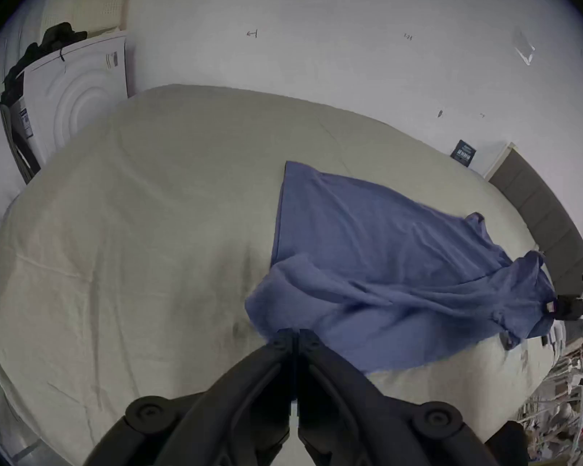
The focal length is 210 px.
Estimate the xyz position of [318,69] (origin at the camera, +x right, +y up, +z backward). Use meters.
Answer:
(0.114, 0.735, -0.727)

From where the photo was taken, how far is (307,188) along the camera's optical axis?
33.0cm

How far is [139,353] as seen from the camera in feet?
0.464

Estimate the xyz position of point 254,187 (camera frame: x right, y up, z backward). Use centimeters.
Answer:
(-5.7, 7.1, -31.2)

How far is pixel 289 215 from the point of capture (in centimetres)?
28.6

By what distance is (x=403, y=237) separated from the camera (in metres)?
0.301

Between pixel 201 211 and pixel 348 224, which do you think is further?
pixel 348 224

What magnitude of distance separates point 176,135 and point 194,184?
0.196 meters

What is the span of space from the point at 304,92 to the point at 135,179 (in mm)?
843

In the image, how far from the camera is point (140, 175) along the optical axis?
28.2 cm

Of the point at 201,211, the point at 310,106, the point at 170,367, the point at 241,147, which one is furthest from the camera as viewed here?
the point at 310,106

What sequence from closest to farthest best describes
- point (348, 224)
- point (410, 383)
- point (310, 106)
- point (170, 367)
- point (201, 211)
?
point (170, 367), point (410, 383), point (201, 211), point (348, 224), point (310, 106)

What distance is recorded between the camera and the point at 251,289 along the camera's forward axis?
211 mm

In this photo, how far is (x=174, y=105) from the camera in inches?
20.32

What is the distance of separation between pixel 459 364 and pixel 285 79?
1.104 m

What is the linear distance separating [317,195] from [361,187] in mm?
100

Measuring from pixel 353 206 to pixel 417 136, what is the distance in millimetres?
952

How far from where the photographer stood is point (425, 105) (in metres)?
0.764

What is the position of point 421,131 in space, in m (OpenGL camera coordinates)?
(0.693, 0.563, -0.875)

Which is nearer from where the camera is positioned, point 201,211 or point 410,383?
point 410,383

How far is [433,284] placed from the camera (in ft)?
0.847

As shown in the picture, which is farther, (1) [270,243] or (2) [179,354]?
(1) [270,243]

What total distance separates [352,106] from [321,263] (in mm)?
915
